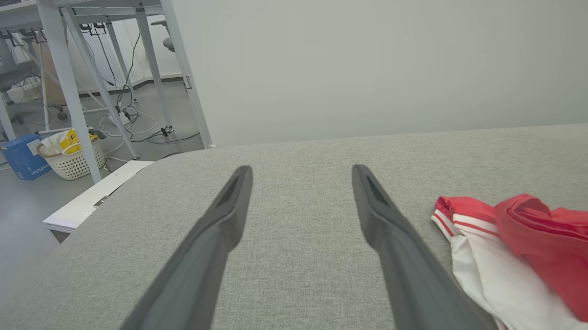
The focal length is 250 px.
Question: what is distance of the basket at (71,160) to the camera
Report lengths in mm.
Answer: Around 1212 mm.

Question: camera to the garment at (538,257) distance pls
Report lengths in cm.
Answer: Estimated at 19.1 cm.

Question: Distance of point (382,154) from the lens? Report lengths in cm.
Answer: Roughly 39.9 cm from the viewpoint.

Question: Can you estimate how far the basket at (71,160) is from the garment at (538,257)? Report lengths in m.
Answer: Looks like 1.663 m.

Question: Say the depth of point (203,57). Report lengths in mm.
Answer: 644 mm or so.

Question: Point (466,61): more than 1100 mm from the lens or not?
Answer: no

